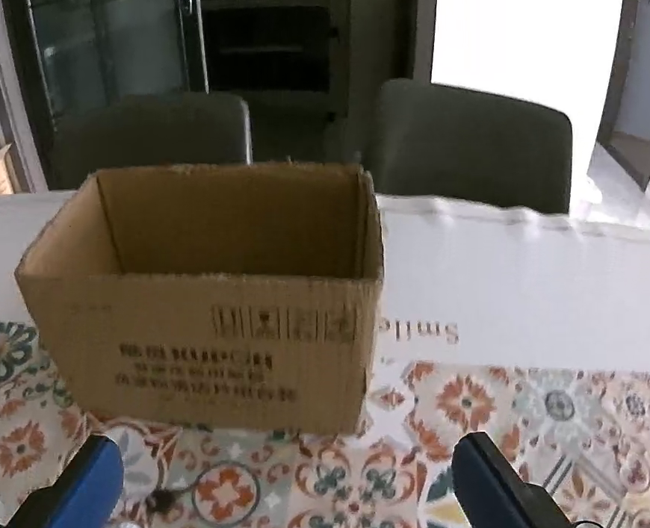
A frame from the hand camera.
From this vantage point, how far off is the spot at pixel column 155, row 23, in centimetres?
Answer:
133.5 cm
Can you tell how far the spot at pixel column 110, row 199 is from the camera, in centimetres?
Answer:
37.6 cm
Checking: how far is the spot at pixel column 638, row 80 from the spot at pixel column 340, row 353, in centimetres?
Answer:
378.3 cm
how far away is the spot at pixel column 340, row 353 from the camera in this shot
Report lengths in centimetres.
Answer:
27.5 cm
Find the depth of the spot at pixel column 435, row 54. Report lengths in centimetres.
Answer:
126.2 cm
